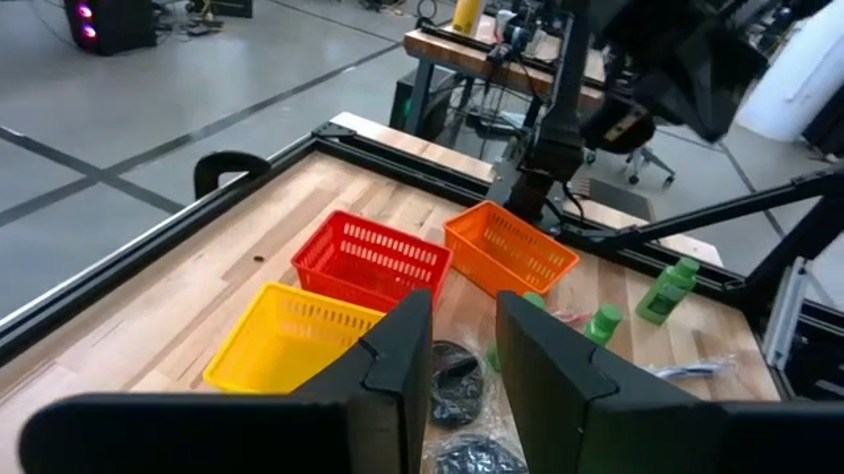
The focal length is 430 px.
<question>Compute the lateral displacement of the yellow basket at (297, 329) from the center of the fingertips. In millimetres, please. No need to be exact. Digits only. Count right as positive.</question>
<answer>-134</answer>
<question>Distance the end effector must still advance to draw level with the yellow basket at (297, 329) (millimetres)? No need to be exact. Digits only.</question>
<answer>262</answer>
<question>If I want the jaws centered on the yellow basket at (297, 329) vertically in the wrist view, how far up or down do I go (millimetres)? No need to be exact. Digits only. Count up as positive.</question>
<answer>-166</answer>
